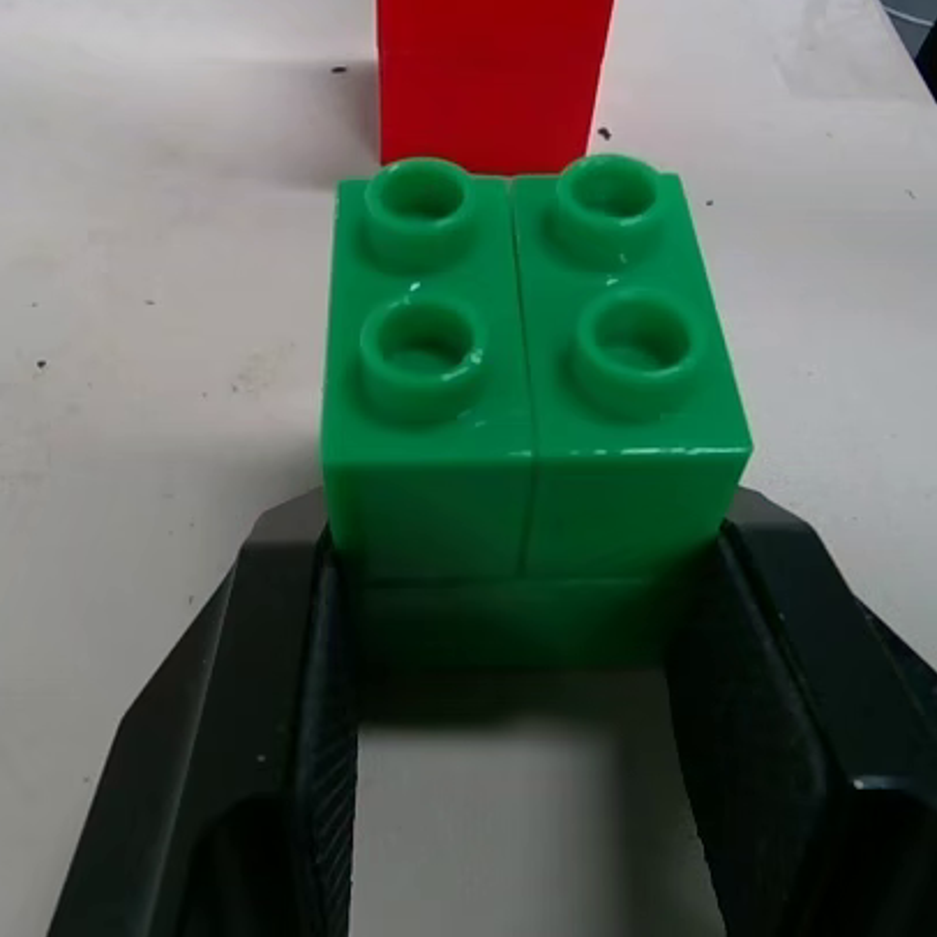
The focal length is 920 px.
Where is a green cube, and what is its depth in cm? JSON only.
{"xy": [428, 416], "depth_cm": 7.2}
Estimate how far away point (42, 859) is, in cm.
8.5
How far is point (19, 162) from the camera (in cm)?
15.1
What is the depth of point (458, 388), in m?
0.07
